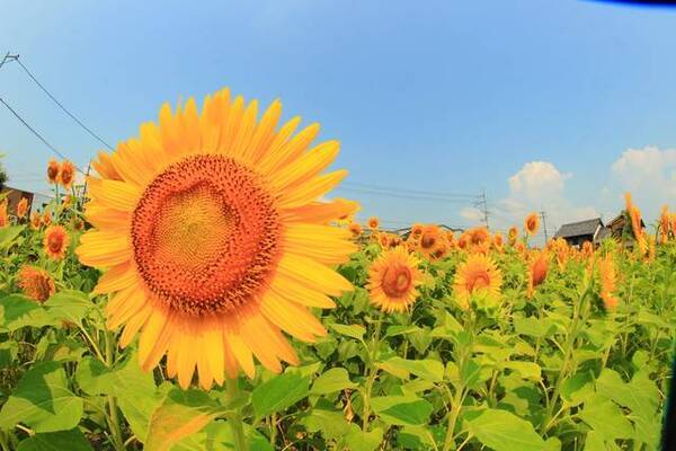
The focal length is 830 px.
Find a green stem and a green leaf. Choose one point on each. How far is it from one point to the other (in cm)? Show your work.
Green stem: at (371, 372), depth: about 334.7 cm
Green leaf: at (402, 409), depth: about 262.1 cm
Offset across the image: about 7.2 cm
Depth offset = 334.7 - 262.1 = 72.6 cm
Straight-line distance = sqrt(offset across the image^2 + depth offset^2) = sqrt(7.2^2 + 72.6^2) = 73.0 cm
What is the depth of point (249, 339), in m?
1.93
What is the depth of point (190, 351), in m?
1.95
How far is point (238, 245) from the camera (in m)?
1.92
